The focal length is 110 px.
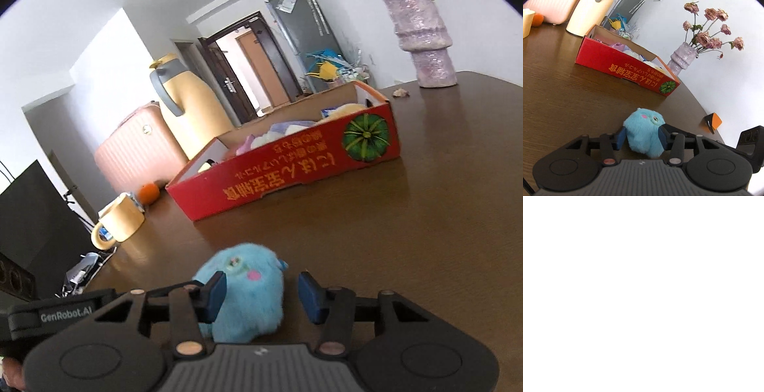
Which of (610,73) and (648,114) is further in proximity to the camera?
(610,73)

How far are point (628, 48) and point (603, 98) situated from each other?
0.886 ft

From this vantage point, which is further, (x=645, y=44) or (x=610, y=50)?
(x=645, y=44)

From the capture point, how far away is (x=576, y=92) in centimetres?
17.5

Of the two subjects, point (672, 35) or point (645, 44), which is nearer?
point (672, 35)

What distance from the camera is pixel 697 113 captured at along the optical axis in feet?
1.71

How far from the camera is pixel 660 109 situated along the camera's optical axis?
312mm

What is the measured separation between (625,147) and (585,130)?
0.217ft

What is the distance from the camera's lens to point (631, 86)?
12.10 inches

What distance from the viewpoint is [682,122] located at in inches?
13.34

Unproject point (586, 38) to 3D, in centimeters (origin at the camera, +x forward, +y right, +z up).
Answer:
(18.9, -11.8, 12.9)

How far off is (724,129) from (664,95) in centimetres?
49.9

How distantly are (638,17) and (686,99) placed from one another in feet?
7.80

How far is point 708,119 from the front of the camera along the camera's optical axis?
0.52 meters

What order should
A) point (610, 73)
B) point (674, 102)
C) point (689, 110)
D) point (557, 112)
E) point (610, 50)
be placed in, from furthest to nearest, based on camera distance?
point (689, 110) → point (674, 102) → point (610, 73) → point (610, 50) → point (557, 112)

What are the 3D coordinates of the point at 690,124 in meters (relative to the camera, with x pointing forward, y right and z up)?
(0.363, 0.165, -0.084)

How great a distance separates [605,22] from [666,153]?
312.2 centimetres

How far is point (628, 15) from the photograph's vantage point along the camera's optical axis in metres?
2.29

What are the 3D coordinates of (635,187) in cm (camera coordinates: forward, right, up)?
(3.9, -0.3, -3.8)

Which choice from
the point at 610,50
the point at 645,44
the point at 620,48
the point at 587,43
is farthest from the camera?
the point at 645,44

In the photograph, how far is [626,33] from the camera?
1.73m

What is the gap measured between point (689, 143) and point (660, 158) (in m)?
0.11

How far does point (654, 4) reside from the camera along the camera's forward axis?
161.7cm
